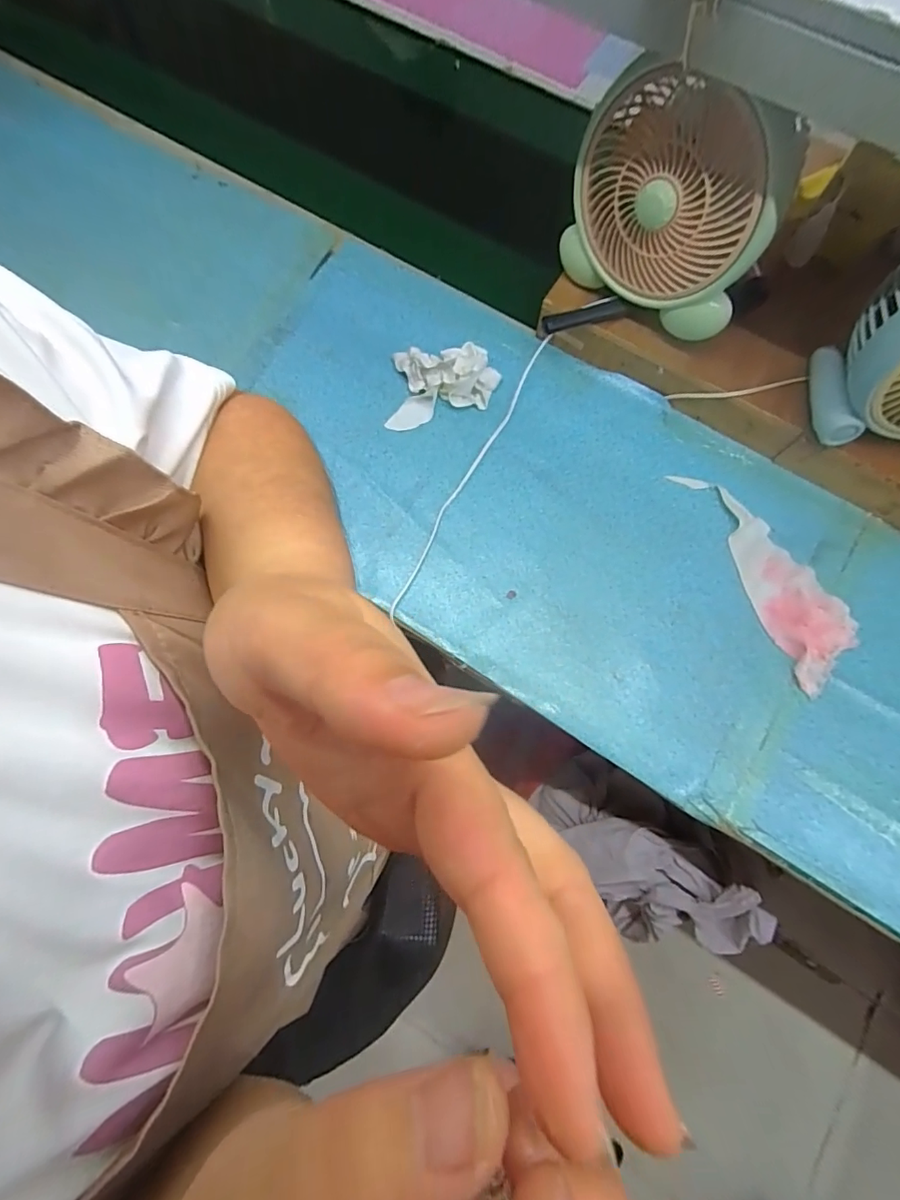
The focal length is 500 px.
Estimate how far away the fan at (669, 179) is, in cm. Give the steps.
Edges: (729, 84), (621, 299)
Actual span ≈ 24.7 cm
Span in the image = √((729 - 621)² + (299 - 84)²) = 241 px
Depth = focal length × actual span / span in the image = 500 × 24.7 / 241 = 51.2 cm
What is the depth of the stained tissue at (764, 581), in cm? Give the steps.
Edges: (676, 475), (816, 696)
Actual span ≈ 30.8 cm
Span in the image = √((816 - 676)² + (696 - 475)²) = 262 px
Depth = focal length × actual span / span in the image = 500 × 30.8 / 262 = 58.8 cm
